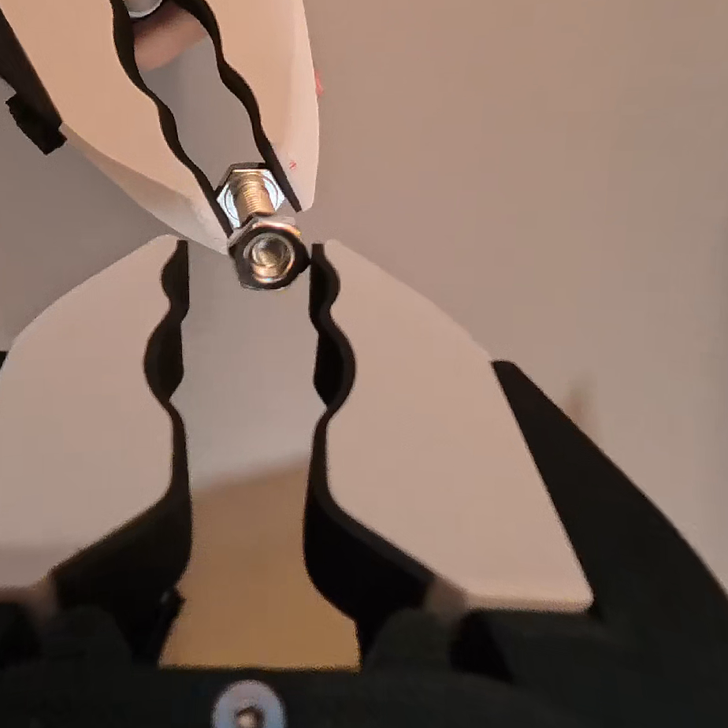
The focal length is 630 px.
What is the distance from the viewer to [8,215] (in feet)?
0.906

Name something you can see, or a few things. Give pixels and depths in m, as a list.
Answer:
- nut (248,191): 0.159 m

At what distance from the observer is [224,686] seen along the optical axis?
0.182 ft

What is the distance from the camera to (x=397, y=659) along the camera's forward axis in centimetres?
6.3

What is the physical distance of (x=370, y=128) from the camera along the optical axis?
31.2 centimetres

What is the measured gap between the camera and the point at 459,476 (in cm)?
8.3

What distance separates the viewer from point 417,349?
10.1 cm
